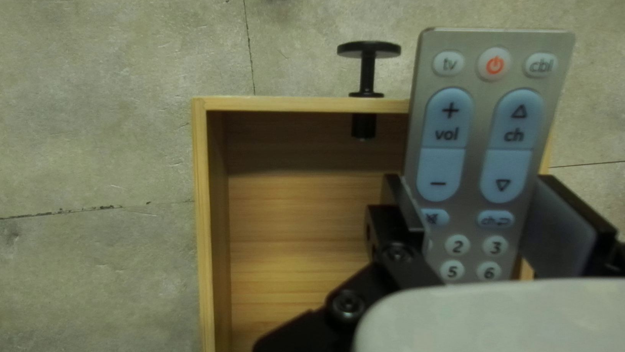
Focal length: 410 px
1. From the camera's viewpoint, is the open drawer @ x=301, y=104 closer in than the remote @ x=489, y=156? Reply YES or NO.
NO
